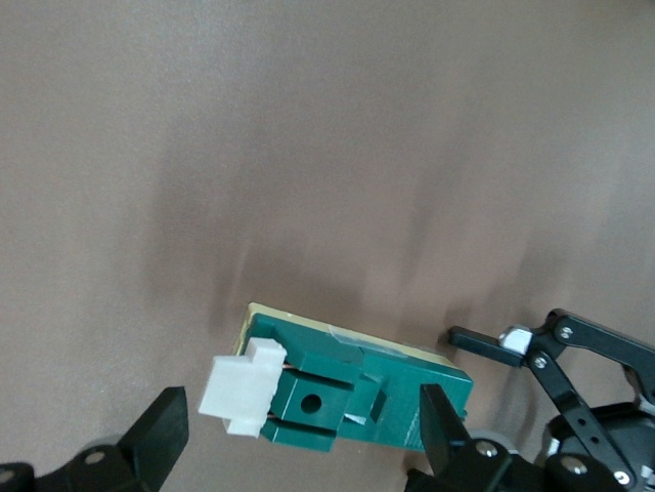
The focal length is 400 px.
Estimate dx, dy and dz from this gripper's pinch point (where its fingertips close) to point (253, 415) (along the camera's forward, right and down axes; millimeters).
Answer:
(-10, -19, 6)

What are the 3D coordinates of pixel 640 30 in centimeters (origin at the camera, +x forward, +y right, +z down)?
(23.7, 18.7, -13.1)

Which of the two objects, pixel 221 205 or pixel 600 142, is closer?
pixel 221 205

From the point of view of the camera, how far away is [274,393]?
0.514 feet

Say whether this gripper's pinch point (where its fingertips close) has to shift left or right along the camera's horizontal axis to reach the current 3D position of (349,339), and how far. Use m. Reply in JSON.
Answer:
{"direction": "right", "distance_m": 0.020}

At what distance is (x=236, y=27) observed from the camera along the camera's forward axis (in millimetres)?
178

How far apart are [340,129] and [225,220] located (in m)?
0.07

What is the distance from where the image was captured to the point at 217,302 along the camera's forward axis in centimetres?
19.3

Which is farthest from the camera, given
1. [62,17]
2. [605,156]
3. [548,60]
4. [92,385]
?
[605,156]

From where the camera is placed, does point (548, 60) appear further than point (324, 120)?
Yes

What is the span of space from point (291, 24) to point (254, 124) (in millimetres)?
50

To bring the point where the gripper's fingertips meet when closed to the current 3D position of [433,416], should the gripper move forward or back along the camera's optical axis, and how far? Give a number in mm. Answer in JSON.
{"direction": "back", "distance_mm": 36}

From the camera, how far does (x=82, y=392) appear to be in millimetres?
182

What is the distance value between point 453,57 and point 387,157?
0.06 meters

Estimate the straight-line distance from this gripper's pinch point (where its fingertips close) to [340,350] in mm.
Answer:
24

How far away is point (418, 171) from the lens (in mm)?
212

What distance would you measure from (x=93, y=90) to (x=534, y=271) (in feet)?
0.83

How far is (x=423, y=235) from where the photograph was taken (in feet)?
0.72

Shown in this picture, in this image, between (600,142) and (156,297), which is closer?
(156,297)

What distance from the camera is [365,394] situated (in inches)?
7.08

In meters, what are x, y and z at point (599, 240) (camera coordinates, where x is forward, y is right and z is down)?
(0.253, 0.174, -0.005)

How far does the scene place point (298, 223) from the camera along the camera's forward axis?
0.650 ft

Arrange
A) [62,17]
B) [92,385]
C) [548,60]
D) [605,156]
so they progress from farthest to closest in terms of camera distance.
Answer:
[605,156] > [548,60] > [92,385] > [62,17]

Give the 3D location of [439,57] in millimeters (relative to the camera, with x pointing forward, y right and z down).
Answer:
(205, 57, -99)

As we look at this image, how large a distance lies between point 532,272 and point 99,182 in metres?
0.24

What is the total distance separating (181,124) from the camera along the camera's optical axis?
0.18m

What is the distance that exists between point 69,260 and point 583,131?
286 mm
